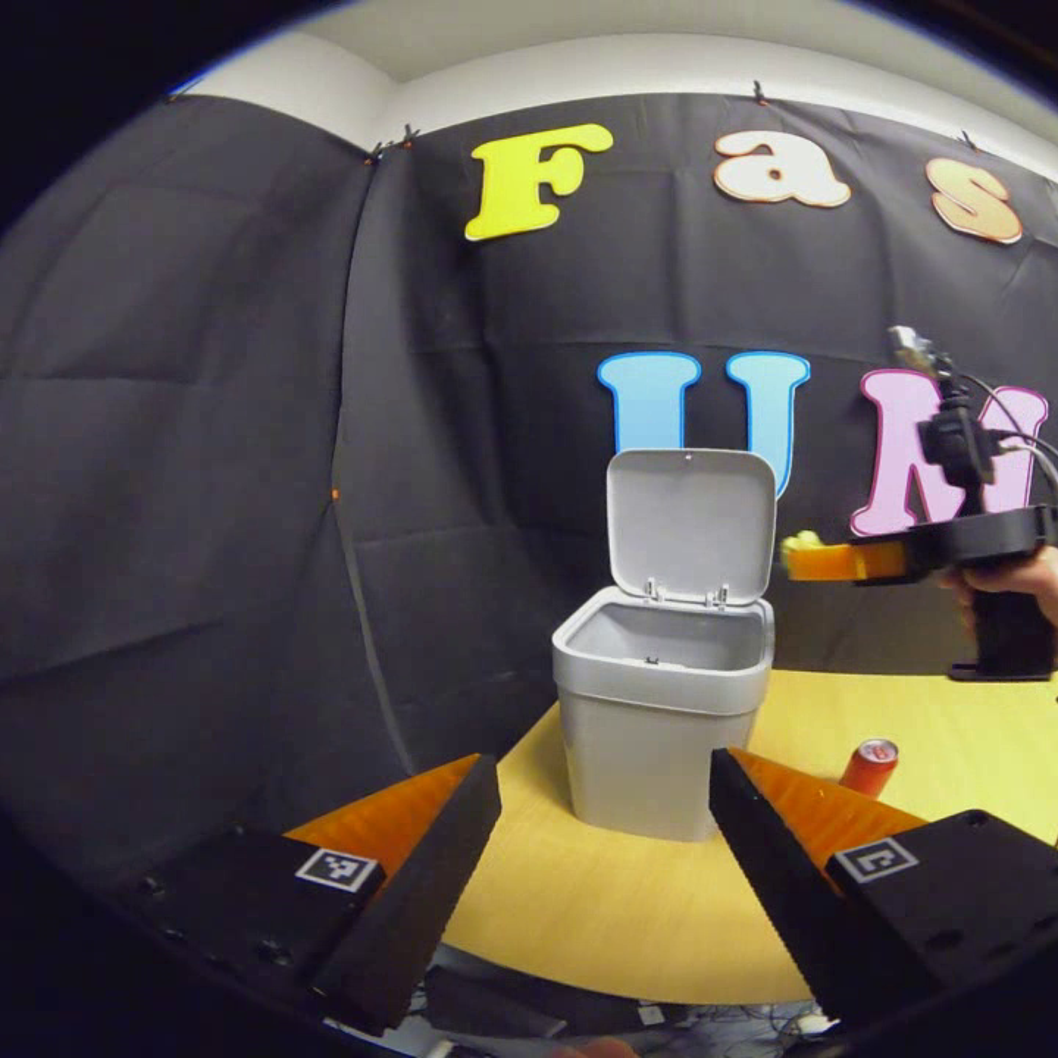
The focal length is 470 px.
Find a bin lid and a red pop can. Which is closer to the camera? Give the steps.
Bin lid: at (688, 494), depth: about 51.2 cm
Red pop can: at (876, 754), depth: about 44.1 cm
Compare the depths: 44.1 < 51.2
Closer: red pop can
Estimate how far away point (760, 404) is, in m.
0.664
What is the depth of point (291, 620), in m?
0.619
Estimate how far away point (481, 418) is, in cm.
78.7
